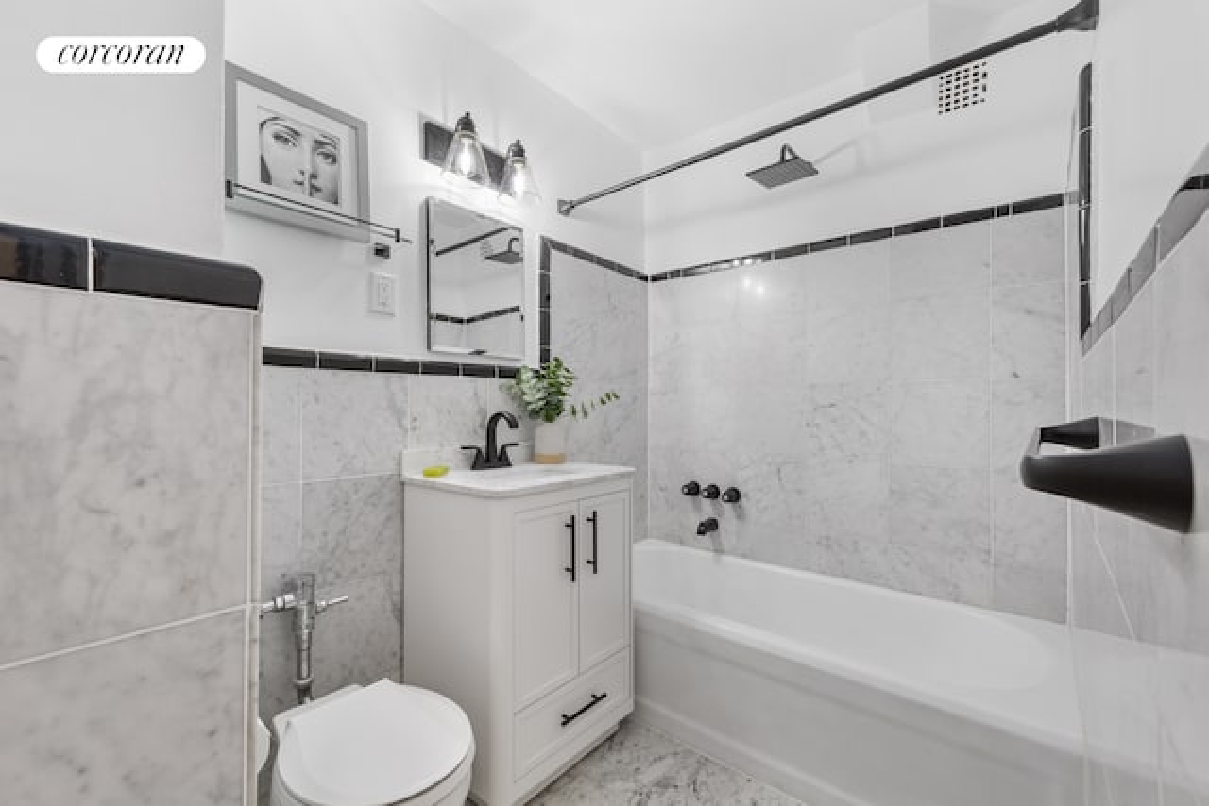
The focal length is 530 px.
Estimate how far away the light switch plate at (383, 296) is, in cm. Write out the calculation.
Endpoints: (384, 272), (383, 315)
Physical span ≈ 13.9 cm
Apparent span = √((384 - 383)² + (315 - 272)²) = 43 px
Depth = focal length · physical span / apparent span = 530 · 13.9 / 43 = 171.3 cm
